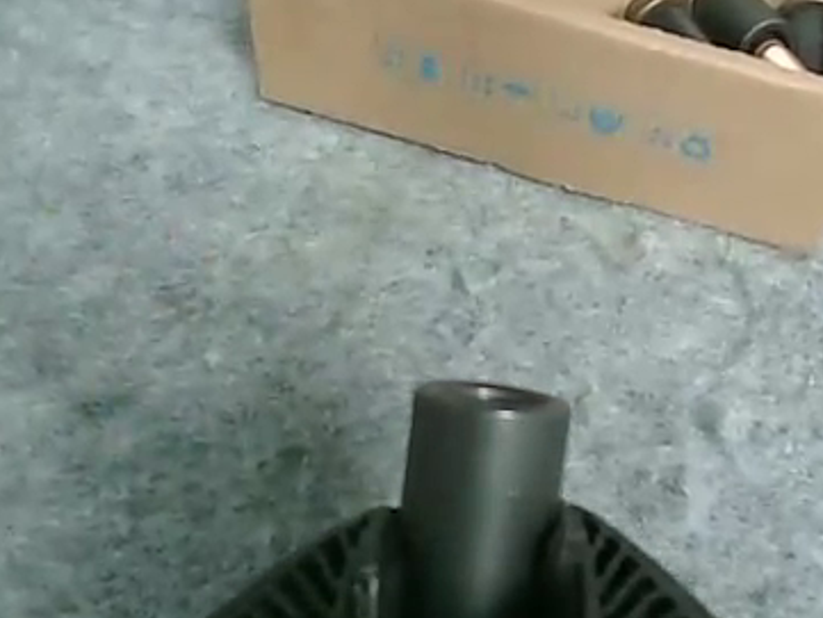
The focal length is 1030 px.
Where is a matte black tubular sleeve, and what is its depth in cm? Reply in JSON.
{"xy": [489, 445], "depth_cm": 12.4}
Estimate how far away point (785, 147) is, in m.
0.23
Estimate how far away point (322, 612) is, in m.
0.11
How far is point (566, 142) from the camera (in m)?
0.25
